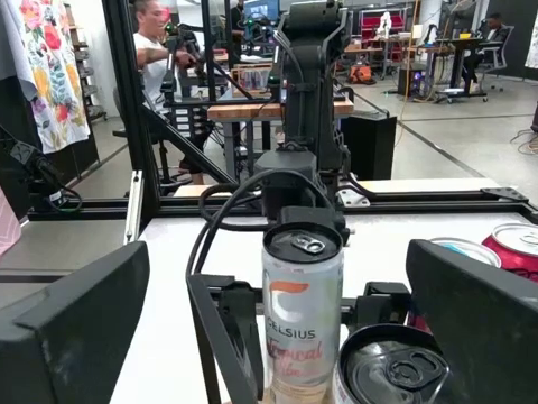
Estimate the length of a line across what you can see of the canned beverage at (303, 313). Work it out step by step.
Actual size ≈ 5.3 cm
Opposite edges: (265, 313), (340, 313)
Size in the image = 340 - 265 = 75 px
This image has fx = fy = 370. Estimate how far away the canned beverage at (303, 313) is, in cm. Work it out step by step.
Depth = focal length * actual size / size in the image = 370 * 5.3 / 75 = 26.1 cm
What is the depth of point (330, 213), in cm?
29.6
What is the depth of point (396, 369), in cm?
15.3
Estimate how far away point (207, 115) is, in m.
2.18
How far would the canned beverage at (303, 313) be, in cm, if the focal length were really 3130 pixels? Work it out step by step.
Depth = focal length * actual size / size in the image = 3130 * 5.3 / 75 = 221.2 cm
